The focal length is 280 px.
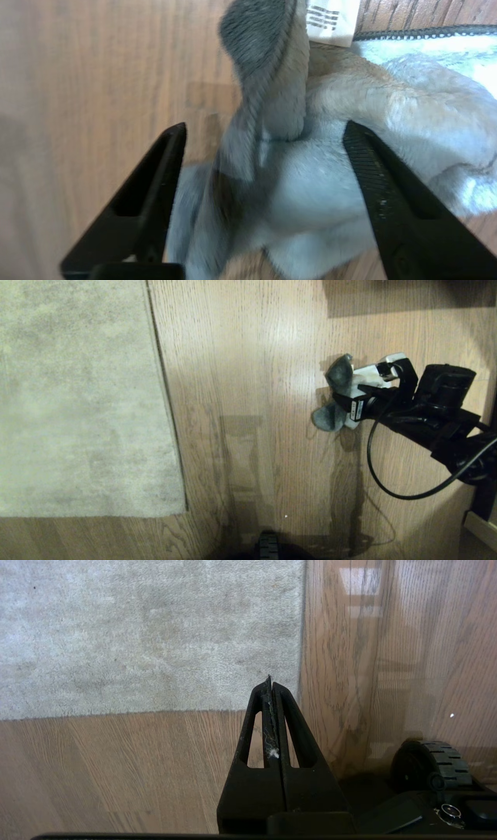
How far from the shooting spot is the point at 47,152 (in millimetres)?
229

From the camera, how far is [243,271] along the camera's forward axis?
21.7 centimetres

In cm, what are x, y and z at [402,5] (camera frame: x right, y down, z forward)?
(7.5, -6.5, 13.4)

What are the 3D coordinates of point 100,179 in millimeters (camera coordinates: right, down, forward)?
(-123, 32, 224)

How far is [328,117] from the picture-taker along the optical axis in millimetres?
120

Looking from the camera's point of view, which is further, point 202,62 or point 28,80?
point 28,80

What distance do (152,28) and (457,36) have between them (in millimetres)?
164

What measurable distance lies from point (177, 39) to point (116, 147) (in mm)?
98

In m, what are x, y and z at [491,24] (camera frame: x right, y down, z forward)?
(0.112, -0.053, 0.127)

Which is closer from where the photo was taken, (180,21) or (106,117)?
(180,21)

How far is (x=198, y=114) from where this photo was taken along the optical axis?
18.1 cm

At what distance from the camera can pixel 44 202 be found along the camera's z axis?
0.255 meters

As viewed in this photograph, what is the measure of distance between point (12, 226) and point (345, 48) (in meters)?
0.361

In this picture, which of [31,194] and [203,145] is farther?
[31,194]

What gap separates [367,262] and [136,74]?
0.663 ft

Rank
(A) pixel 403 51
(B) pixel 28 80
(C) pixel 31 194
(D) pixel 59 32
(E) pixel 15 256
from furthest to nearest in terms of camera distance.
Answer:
(E) pixel 15 256 → (C) pixel 31 194 → (B) pixel 28 80 → (D) pixel 59 32 → (A) pixel 403 51

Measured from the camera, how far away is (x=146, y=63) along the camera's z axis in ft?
0.584

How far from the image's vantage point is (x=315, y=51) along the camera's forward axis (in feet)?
0.463

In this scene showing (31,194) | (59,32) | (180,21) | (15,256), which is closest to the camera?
(180,21)

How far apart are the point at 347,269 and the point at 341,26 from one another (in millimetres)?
161

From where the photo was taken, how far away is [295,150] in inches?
4.91

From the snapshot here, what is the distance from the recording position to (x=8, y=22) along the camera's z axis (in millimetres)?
194

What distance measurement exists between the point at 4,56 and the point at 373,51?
0.852 ft
